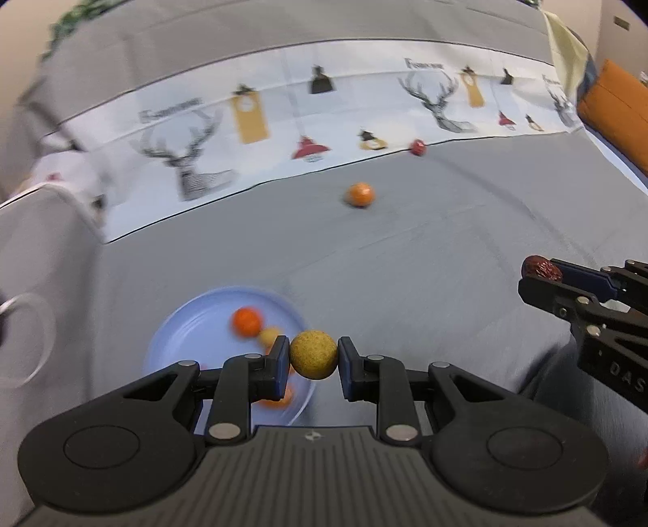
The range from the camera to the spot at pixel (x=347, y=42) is 0.529 metres.
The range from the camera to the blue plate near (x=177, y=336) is 0.339 metres.
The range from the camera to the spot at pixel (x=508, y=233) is 0.427 metres.
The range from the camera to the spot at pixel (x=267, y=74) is 0.527 metres.
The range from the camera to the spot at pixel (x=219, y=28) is 0.441 metres.
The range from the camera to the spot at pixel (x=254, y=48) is 0.489 metres.
